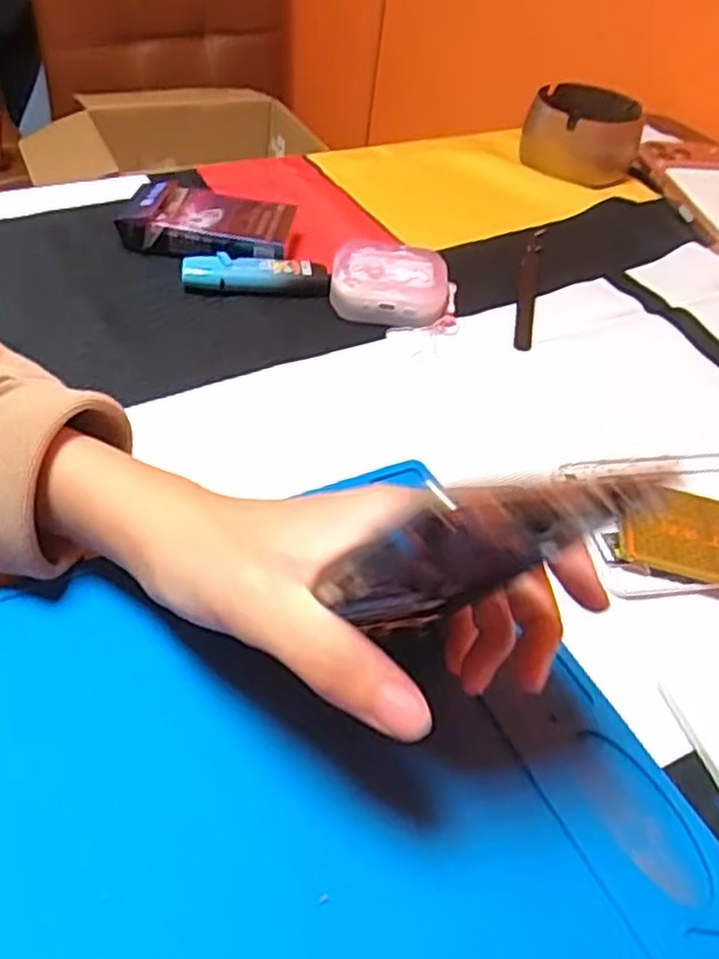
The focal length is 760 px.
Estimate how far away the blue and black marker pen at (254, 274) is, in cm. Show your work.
Opposite edges: (180, 272), (329, 277)
Actual size across the view ≈ 8.7 cm
Apparent size = sqrt((329 - 180)^2 + (277 - 272)^2) = 149 px
Depth = focal length * actual size / apparent size = 760 * 8.7 / 149 = 44.4 cm
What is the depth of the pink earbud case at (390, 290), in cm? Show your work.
Opposite edges: (329, 285), (450, 285)
Actual size across the view ≈ 6.9 cm
Apparent size = 450 - 329 = 121 px
Depth = focal length * actual size / apparent size = 760 * 6.9 / 121 = 43.3 cm
